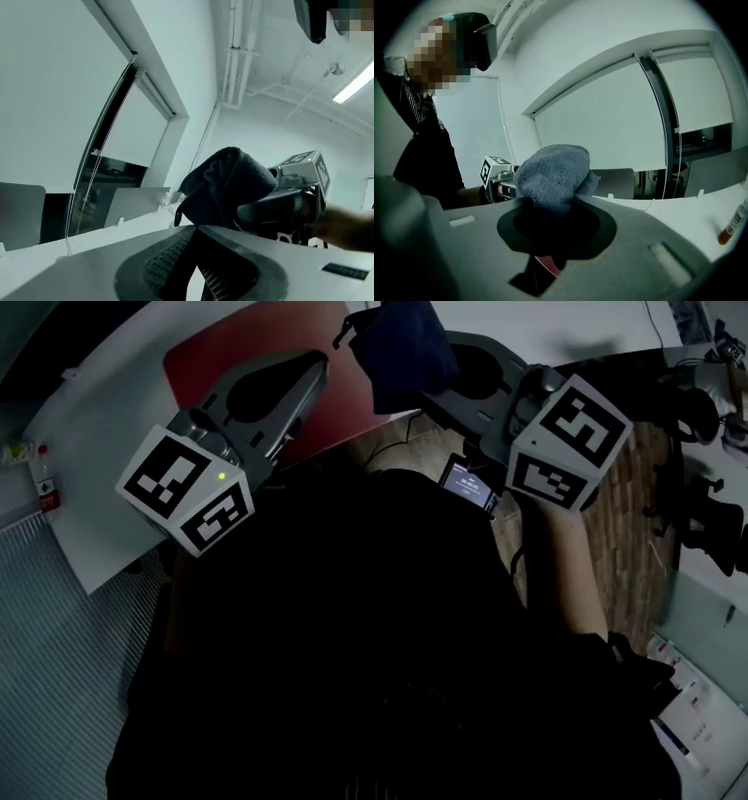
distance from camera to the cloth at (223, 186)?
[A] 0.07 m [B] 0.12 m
B
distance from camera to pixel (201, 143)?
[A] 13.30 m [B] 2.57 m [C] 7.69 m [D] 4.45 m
B
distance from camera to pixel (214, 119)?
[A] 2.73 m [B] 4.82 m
A
